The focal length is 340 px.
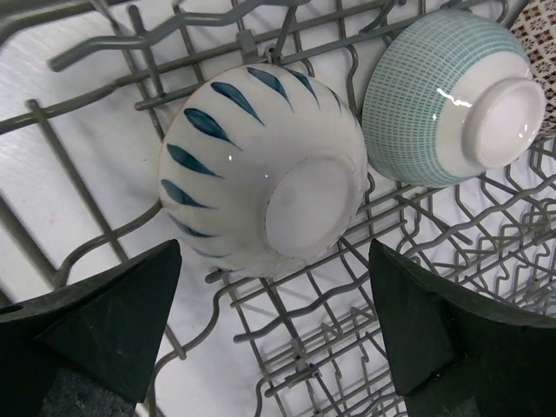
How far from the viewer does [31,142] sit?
16.4cm

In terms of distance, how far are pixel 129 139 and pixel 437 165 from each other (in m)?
0.17

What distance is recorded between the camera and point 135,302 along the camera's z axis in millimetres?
106

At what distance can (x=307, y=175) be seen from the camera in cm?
14.6

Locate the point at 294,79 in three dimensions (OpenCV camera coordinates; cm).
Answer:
(0.4, -5.6, 15.0)

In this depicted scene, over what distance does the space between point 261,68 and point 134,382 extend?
0.428 ft

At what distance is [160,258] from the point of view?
0.417 ft

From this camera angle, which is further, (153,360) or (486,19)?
(486,19)

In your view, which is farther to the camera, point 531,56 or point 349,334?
point 349,334

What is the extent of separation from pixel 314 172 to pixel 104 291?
91mm

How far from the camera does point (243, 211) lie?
0.14 metres

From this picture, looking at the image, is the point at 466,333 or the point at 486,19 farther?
the point at 486,19

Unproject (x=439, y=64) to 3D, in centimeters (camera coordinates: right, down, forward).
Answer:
(8.1, -7.5, 17.9)

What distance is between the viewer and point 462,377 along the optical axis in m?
0.07

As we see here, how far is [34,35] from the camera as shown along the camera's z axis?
0.15 meters

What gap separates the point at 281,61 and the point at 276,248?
0.336 ft

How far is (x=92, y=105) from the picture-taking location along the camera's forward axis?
0.17m

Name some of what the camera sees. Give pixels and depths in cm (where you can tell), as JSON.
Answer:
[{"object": "pale teal bowl", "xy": [426, 95], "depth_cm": 18.2}, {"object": "grey wire dish rack", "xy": [89, 43]}]
